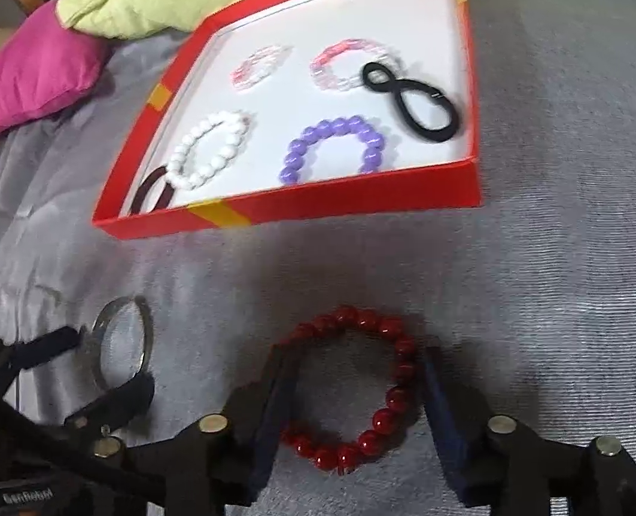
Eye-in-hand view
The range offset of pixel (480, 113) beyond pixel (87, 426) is 3.7 cm.
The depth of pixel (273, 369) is 10.7 cm.
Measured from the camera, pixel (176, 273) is 20.5 cm away.
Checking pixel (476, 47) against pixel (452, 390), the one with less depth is pixel (452, 390).
